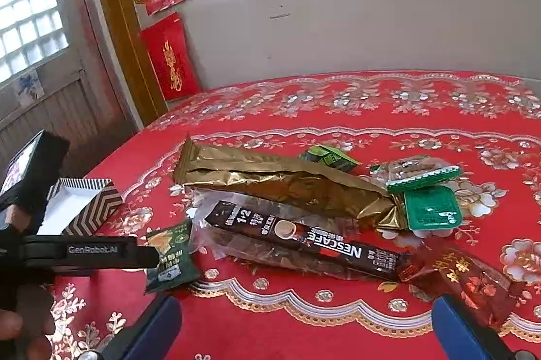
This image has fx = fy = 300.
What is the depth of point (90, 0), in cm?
52.6
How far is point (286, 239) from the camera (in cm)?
20.3
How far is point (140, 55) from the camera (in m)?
0.726
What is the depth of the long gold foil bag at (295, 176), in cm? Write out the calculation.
Actual size ≈ 3.2 cm
Endpoints: (289, 203), (300, 159)
Size in pixels = √((300 − 289)² + (203 − 159)²) = 45 px
Distance from the camera = focal length × actual size / size in pixels = 300 × 3.2 / 45 = 21.3 cm
